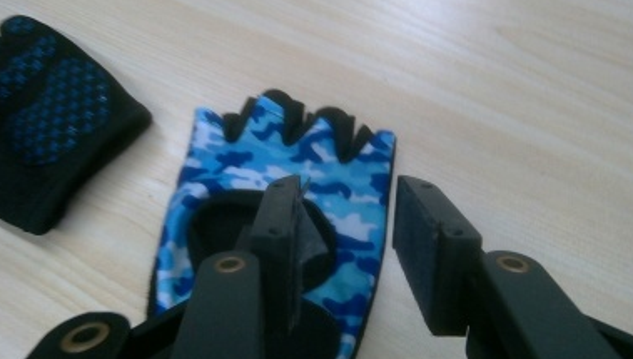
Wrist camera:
Operator: How far is the surface at [391, 96] from me, looking through this camera? Tell me briefly.
Robot: Its depth is about 18.4 centimetres.
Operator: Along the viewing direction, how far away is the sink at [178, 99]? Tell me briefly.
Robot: I don't see the sink anywhere in the frame.
Operator: What depth does the camera see the blue camouflage fingerless glove at [256, 159] at? Tell me briefly.
Robot: It's about 15.6 centimetres away.
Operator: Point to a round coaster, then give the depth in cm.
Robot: I don't see any round coaster in this image.
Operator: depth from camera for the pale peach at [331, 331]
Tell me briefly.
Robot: No pale peach in view, so I can't say.
Operator: Any idea how far the surface at [318, 214] is from the surface at [70, 206]? Tell me briefly.
Robot: Approximately 10.7 centimetres.
